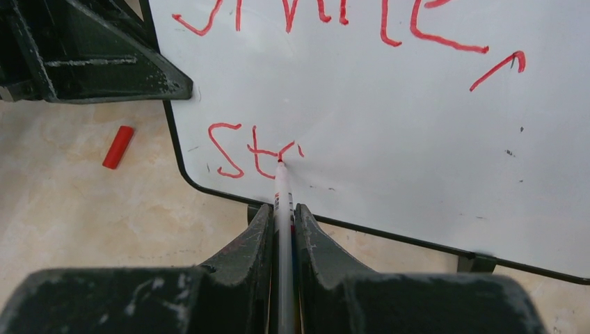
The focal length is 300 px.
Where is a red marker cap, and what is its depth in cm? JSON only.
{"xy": [124, 136], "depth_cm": 28.0}
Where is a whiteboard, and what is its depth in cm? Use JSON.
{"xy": [437, 156], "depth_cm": 16.8}
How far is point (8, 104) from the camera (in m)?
0.314
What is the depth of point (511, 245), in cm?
18.5
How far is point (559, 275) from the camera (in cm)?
18.5
